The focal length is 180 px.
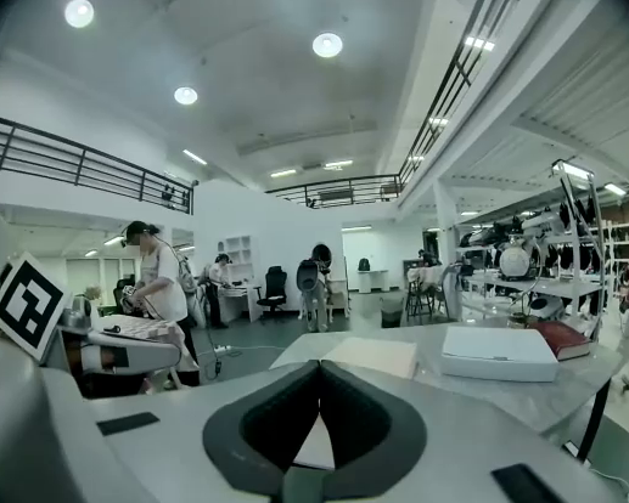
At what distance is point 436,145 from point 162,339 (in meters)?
3.926

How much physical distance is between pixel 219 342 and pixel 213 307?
1011 millimetres

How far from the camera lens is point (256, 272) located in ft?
13.016

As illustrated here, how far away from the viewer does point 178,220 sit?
13.619 ft

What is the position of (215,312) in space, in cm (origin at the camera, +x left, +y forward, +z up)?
(202.2, 335.2, -121.5)

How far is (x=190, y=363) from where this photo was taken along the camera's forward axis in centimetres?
117.0

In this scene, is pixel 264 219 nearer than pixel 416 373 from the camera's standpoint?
No

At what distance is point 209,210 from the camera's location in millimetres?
4455

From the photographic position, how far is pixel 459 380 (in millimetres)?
327

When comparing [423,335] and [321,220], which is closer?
[423,335]

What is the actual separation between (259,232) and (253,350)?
266.9 cm

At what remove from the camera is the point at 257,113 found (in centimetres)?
503.7

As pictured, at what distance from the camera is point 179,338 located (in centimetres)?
112.6

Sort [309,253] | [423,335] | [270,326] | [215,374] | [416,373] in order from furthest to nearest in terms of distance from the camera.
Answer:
1. [309,253]
2. [270,326]
3. [215,374]
4. [423,335]
5. [416,373]

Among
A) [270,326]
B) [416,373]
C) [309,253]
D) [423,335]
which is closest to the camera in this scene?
[416,373]

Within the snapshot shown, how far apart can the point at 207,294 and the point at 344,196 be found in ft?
15.476

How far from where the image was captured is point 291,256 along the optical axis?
4001 mm

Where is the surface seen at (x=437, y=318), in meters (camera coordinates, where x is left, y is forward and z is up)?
(-2.071, 2.584, -1.101)

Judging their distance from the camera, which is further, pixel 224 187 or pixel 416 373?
pixel 224 187

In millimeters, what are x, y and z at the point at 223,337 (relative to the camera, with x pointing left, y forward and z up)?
(1578, 2746, -1435)

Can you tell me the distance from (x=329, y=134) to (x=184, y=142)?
4.877 metres

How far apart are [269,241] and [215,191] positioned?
214.8 cm

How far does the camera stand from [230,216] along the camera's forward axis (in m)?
4.319
